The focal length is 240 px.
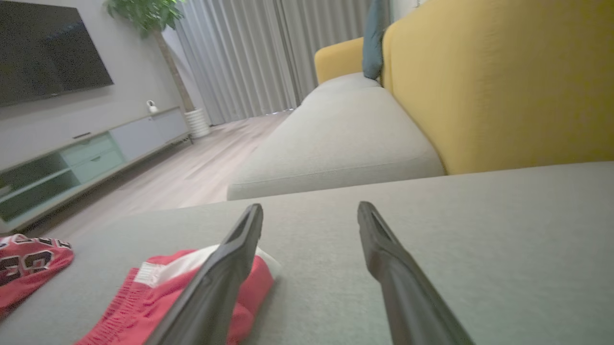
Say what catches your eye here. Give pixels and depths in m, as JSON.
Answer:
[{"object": "garment", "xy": [158, 297], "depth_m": 0.196}]

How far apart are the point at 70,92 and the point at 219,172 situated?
1.645 m

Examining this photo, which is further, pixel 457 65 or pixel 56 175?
pixel 56 175

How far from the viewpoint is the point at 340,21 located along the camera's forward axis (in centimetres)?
310.6

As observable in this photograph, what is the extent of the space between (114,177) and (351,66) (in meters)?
2.810

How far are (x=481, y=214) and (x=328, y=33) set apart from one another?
3.670 m

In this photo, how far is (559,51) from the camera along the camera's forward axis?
1.062ft

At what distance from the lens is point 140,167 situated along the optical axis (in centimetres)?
263.9

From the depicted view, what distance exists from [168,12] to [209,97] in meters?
1.302

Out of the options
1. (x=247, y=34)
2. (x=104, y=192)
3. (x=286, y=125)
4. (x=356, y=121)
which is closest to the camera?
(x=356, y=121)

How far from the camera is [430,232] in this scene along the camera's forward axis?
0.804 feet

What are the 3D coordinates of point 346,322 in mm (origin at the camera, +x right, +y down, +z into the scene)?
(30, 102, 183)

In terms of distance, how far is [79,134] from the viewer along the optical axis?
213.9 cm

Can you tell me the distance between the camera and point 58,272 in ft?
1.217

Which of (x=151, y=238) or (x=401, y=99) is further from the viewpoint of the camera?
(x=401, y=99)

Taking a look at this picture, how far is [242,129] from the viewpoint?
315.3cm

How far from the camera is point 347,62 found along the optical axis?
248.2 centimetres

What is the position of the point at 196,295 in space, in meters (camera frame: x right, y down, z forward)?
(-0.031, 0.029, 0.066)
